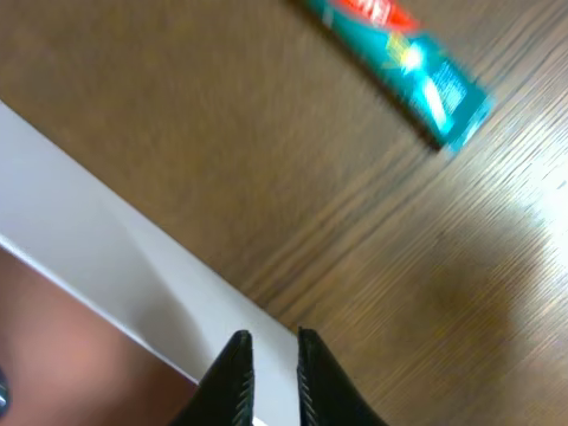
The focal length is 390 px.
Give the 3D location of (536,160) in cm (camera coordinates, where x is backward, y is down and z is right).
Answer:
(-19.9, -2.7, 13.1)

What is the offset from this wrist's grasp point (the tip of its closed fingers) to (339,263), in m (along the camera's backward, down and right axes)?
(-0.104, -0.008, 0.031)

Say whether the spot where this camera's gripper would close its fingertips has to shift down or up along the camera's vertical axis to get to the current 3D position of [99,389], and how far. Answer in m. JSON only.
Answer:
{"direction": "down", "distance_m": 0.060}

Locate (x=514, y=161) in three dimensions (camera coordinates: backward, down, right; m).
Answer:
(-0.198, -0.027, 0.119)

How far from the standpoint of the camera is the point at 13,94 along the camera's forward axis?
174 millimetres

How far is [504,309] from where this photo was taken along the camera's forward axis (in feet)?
0.697

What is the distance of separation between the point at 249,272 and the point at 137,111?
0.311 feet

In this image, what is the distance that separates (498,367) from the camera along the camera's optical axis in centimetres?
21.8

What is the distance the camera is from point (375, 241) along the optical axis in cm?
19.9

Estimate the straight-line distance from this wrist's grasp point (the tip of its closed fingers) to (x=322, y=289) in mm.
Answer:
108

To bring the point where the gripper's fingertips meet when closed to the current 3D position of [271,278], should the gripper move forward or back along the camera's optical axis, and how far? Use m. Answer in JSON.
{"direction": "forward", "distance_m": 0.103}

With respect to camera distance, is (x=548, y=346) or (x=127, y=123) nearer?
(x=127, y=123)

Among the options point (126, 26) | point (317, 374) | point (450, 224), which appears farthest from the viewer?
point (450, 224)

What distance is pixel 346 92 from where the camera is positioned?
18.6 centimetres

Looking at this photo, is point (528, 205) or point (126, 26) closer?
point (126, 26)

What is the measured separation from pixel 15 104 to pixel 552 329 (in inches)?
11.89

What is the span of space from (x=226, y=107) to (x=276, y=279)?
8.9cm

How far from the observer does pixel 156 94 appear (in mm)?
179

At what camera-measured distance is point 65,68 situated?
174 mm

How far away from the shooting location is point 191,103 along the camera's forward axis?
7.11 inches

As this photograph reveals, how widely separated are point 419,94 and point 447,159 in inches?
1.56

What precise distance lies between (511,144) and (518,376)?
133mm

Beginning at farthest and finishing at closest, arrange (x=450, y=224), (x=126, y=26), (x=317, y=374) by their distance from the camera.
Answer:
(x=450, y=224)
(x=126, y=26)
(x=317, y=374)

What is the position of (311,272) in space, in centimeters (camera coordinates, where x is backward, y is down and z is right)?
(-19.9, 3.1, 1.4)

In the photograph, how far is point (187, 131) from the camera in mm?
183

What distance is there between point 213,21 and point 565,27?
0.562 feet

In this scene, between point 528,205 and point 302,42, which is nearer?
point 302,42
